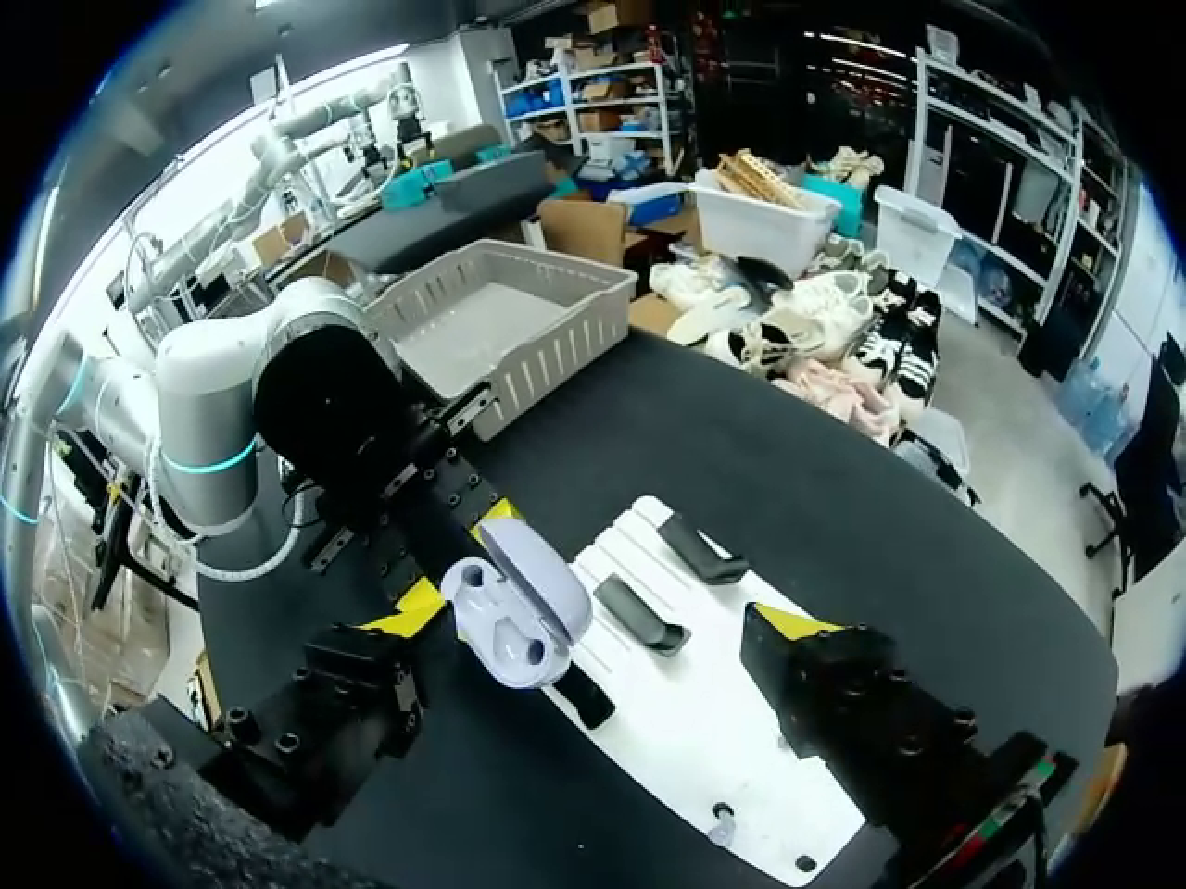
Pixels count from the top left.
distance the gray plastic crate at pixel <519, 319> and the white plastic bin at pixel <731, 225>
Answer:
Taking depth into account, the gray plastic crate at pixel <519, 319> and the white plastic bin at pixel <731, 225> are 81.6 cm apart.
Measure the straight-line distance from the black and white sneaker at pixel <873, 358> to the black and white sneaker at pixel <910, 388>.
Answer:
Straight-line distance, the black and white sneaker at pixel <873, 358> to the black and white sneaker at pixel <910, 388>: 10.1 cm.
